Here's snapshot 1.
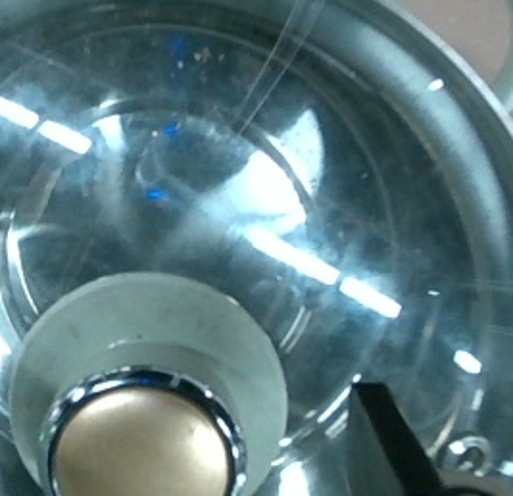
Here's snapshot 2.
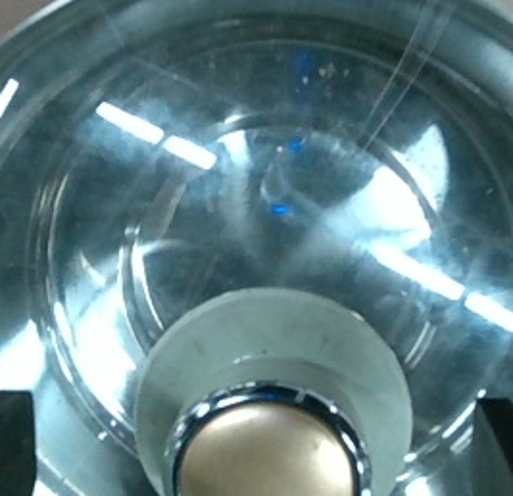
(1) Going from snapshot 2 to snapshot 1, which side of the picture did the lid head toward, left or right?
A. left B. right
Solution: A
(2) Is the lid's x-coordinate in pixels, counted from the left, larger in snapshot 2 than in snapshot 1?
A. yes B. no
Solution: A
